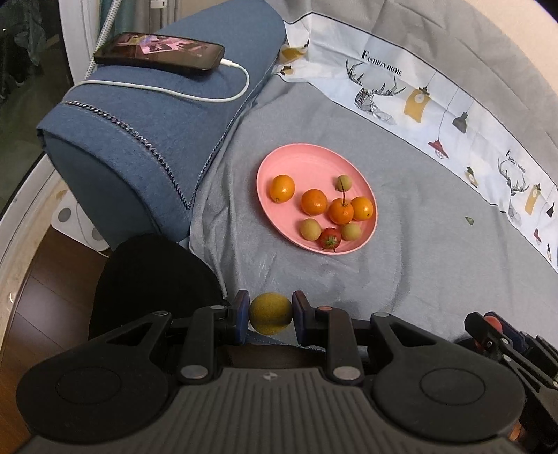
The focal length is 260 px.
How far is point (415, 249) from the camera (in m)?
0.411
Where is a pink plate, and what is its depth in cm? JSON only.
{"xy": [307, 157], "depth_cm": 42.6}
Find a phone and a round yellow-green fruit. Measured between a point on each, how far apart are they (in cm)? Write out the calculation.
Phone: at (160, 52), depth ≈ 23.3 cm
Round yellow-green fruit: at (270, 313), depth ≈ 12.7 cm
Gap in the image plane ≈ 28.8 cm
Depth gap = 23.3 − 12.7 = 10.6 cm
Total distance = √(gap in the image plane² + depth gap²) = √(28.8² + 10.6²) = 30.7 cm
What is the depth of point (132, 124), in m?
0.201
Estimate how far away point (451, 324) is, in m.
0.358
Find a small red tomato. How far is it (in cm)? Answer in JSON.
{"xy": [330, 239], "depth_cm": 34.7}
